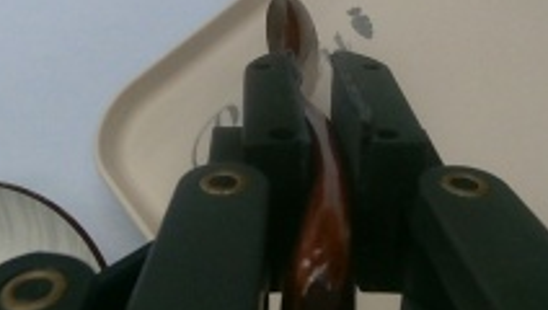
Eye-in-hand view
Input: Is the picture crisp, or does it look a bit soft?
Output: It looks a bit soft and grainy, with little fine detail.
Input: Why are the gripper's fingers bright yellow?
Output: They aren't; they're dark, nearly black.
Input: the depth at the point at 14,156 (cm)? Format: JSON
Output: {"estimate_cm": 25.9}
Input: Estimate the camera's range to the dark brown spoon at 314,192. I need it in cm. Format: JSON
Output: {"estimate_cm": 8.8}
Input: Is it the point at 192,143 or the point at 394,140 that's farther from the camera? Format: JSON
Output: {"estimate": "point at 192,143"}
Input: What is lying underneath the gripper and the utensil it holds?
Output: A beige tray
